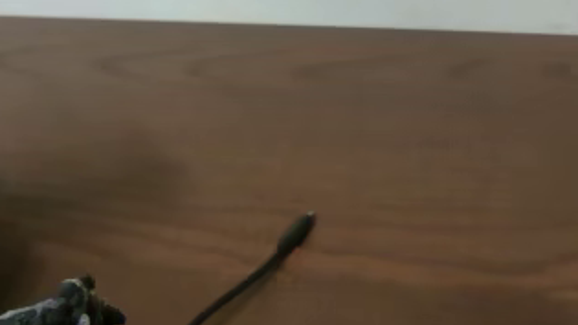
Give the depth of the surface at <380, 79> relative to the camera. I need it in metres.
Around 0.507 metres.
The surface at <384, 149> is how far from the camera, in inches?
Its depth is about 16.7 inches.
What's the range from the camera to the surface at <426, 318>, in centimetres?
It's 29.8 centimetres away.
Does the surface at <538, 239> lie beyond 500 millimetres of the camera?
no
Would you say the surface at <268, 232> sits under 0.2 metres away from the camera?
no
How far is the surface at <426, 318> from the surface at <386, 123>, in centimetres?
That's roughly 18.6 centimetres.
